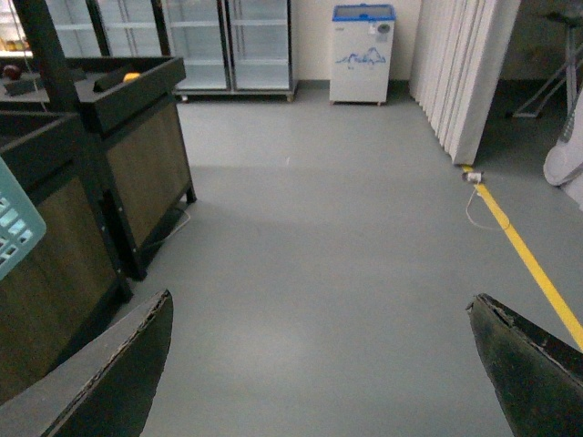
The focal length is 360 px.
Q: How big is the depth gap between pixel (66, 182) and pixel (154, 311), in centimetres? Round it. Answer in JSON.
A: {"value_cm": 89}
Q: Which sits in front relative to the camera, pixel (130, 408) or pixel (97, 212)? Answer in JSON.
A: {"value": "pixel (130, 408)"}
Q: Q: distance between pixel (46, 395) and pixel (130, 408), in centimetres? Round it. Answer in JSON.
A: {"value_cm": 2}
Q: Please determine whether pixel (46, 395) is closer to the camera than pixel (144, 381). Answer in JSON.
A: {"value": true}
